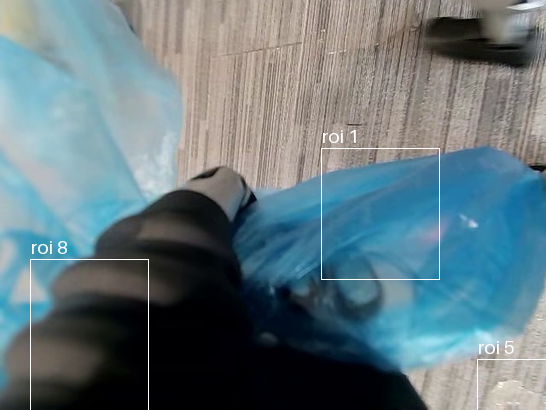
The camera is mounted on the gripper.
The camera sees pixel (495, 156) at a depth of 4.0 inches.
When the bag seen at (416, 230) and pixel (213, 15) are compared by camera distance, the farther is pixel (213, 15).
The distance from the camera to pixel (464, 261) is 3.0 inches.
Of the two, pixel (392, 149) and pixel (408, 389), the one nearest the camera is pixel (408, 389).
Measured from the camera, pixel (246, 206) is 4.0 inches away.
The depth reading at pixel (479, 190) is 3.6 inches.
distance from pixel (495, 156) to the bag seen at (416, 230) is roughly 2.1 inches
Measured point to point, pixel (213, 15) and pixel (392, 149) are 27.1 inches apart.
